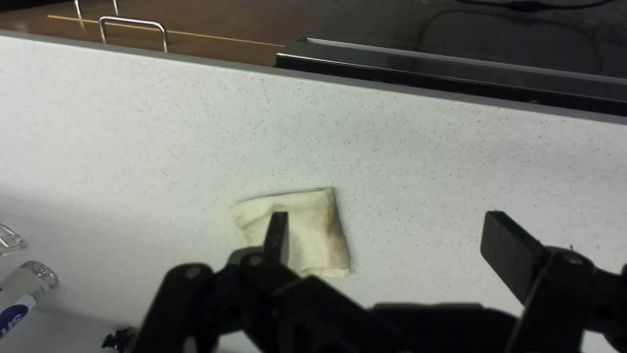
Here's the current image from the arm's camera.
Q: What's the camera depth reading for point (478, 278)? Tell me briefly.
A: Roughly 508mm.
Q: What's the camera depth reading for point (538, 159)? Tell me briefly.
A: Roughly 398mm.
Q: What's the camera depth reading for point (311, 165)? Tell me briefly.
A: Roughly 462mm.
Q: What's the camera depth reading for point (152, 309)? Tell me briefly.
A: Roughly 94mm.
